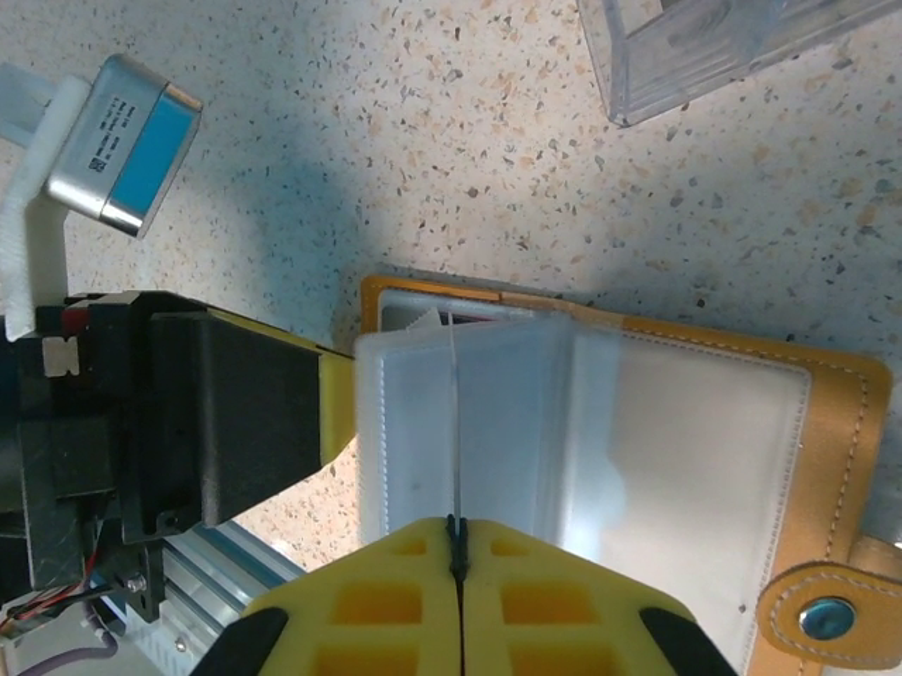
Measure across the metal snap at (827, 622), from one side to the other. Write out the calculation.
True size ≈ 1.1 cm
Opposite edges: (827, 597), (827, 640)
Apparent size = 640 − 597 = 43 px
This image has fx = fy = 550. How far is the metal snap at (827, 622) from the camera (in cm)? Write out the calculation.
Distance from the camera = focal length × true size / apparent size = 550 × 1.1 / 43 = 14.1 cm
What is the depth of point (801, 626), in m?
0.132
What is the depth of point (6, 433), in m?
0.130
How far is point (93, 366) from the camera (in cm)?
13.6
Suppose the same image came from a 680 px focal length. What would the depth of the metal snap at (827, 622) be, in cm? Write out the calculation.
Distance from the camera = focal length × true size / apparent size = 680 × 1.1 / 43 = 17.4 cm
